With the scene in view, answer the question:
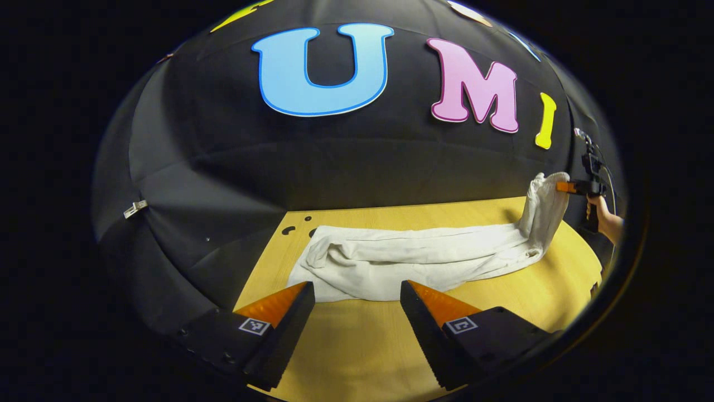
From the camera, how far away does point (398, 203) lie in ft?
1.860

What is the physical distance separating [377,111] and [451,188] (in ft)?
1.179

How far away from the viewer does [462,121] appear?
0.358 m

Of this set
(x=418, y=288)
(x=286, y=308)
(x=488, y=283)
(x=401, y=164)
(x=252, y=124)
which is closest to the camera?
(x=286, y=308)

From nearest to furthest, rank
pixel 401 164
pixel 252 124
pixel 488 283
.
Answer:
1. pixel 488 283
2. pixel 252 124
3. pixel 401 164

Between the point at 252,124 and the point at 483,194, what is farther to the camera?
the point at 483,194

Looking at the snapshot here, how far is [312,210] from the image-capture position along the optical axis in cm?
60.1

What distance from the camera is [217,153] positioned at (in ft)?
1.230

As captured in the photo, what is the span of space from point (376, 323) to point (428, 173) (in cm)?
44.2

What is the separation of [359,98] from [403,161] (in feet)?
0.710

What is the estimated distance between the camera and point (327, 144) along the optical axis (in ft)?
1.336

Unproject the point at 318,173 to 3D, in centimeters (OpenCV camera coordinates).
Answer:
(-10.3, -9.7, 47.2)

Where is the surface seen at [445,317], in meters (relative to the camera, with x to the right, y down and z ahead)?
(0.053, 0.077, 0.076)

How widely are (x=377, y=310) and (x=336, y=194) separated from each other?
38.1 centimetres

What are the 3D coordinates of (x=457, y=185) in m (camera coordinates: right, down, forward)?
(0.326, -0.070, 0.512)

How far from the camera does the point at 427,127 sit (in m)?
0.377

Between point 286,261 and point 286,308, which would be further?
point 286,261

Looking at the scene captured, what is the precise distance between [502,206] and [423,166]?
1.385 ft

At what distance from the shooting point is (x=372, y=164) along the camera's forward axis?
0.457m

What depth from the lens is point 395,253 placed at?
1.240 feet

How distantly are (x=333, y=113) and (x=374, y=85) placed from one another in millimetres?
117

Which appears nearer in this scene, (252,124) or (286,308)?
(286,308)

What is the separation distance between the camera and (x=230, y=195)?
1.553 feet
